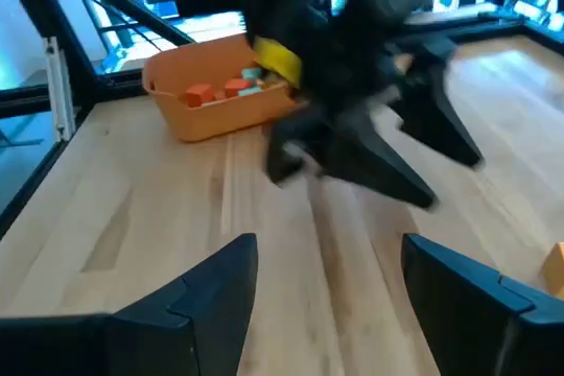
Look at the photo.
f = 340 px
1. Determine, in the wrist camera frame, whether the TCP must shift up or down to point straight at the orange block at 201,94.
up
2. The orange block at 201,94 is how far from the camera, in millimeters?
466 mm
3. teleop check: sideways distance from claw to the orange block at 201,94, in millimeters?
left: 149 mm
